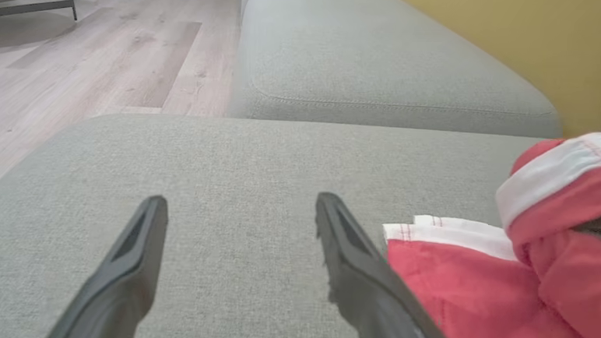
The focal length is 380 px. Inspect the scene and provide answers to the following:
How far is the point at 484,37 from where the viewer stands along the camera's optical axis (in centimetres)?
100.3

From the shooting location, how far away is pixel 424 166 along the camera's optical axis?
39.4 centimetres

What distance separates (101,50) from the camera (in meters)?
1.678

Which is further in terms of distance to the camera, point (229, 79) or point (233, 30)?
point (233, 30)

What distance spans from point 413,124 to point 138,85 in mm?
1121

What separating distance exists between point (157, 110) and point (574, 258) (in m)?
1.228

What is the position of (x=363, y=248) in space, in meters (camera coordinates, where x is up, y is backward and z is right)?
(-0.018, -0.088, 0.014)

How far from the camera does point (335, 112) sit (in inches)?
24.53

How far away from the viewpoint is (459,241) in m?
0.281

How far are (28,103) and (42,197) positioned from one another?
1145 mm

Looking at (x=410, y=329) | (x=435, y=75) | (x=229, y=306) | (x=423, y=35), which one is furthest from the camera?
(x=423, y=35)

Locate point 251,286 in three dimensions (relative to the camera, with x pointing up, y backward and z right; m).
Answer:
(-0.077, -0.244, -0.032)

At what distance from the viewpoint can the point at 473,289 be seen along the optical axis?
0.242 m

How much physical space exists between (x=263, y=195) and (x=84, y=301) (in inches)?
10.20

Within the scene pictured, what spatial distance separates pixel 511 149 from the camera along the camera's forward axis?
0.455 m

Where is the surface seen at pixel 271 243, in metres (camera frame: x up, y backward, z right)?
(-0.054, -0.277, -0.022)

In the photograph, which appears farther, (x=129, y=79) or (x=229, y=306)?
(x=129, y=79)

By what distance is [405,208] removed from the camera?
12.94 inches

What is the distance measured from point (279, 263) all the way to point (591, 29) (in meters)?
0.740

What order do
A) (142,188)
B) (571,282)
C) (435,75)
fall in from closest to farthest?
(571,282)
(142,188)
(435,75)

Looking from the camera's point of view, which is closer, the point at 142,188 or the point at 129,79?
the point at 142,188

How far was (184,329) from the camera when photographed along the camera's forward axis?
0.701 feet

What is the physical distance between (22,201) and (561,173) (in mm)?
377
